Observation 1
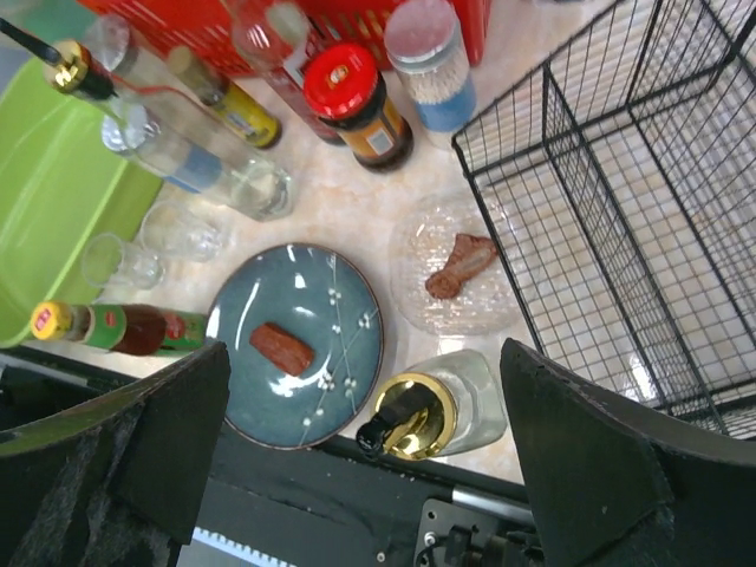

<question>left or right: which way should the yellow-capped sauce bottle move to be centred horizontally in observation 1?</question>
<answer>Right</answer>
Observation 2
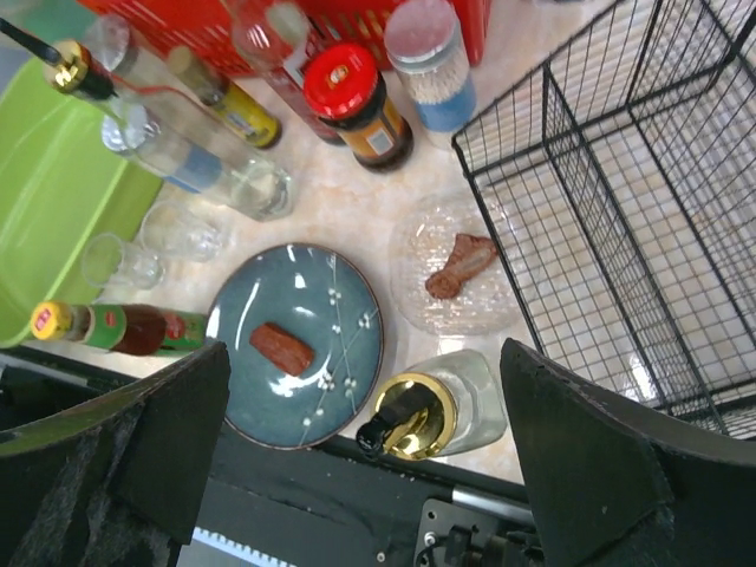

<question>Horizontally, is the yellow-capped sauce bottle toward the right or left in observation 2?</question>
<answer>Left</answer>
